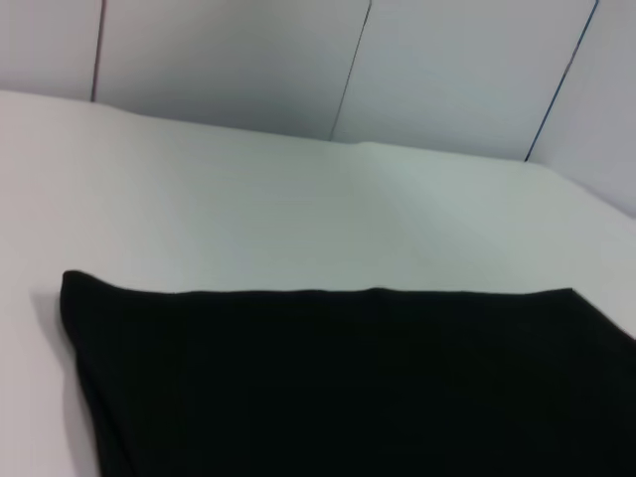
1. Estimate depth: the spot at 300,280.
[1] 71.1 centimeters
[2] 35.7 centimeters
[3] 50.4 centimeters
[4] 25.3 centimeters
[3] 50.4 centimeters
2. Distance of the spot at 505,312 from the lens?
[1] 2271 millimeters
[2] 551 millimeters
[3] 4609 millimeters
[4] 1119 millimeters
[2] 551 millimeters
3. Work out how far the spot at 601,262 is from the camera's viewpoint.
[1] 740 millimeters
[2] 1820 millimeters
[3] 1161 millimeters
[1] 740 millimeters
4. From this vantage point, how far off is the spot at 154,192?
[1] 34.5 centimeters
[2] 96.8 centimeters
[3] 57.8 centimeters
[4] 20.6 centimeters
[3] 57.8 centimeters
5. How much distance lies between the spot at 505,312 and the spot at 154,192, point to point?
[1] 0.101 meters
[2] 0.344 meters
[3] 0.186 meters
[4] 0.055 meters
[2] 0.344 meters
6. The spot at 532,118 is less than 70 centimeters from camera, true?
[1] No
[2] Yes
[1] No
